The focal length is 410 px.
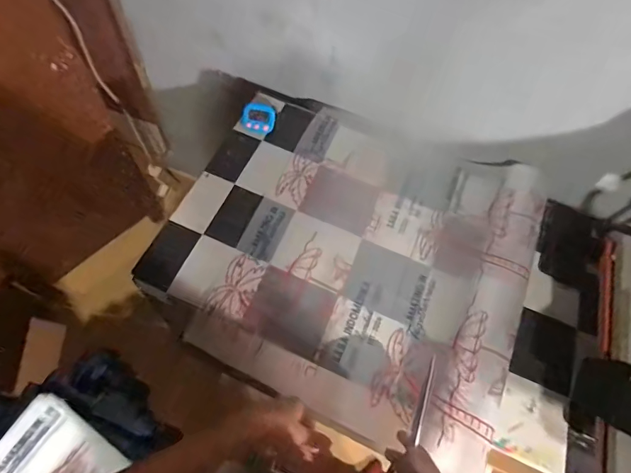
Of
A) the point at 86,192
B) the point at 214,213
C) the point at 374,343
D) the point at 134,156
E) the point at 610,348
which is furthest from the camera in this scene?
the point at 134,156

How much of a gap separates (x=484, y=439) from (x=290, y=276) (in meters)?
0.390

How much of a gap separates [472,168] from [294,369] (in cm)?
57.4

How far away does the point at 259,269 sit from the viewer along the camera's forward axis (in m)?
0.756

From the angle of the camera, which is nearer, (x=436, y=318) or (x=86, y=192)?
(x=436, y=318)

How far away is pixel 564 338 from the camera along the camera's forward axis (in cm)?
75.6

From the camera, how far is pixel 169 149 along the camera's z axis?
1538 millimetres

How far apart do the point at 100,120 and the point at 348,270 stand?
2.816 feet

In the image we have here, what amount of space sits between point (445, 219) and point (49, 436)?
906 millimetres

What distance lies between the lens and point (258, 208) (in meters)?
0.805

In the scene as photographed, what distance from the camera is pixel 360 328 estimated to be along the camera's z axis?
72.7 cm

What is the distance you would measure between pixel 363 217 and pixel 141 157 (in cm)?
101.1

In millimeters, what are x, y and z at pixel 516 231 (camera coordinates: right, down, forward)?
(382, -12, 791)

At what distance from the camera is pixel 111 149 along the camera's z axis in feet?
4.045

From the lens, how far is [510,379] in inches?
28.51

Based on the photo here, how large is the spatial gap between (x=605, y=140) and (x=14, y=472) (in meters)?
1.324

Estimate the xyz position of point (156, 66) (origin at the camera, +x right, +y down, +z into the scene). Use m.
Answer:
(-0.500, -0.532, 1.228)

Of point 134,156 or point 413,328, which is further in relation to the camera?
point 134,156

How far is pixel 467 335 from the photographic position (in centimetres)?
70.3

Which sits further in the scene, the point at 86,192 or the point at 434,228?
the point at 86,192

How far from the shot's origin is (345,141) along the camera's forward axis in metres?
0.900

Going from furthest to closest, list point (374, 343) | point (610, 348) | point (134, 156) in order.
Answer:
point (134, 156)
point (374, 343)
point (610, 348)

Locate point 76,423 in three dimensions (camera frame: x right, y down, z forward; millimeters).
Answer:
(-496, 384, 858)
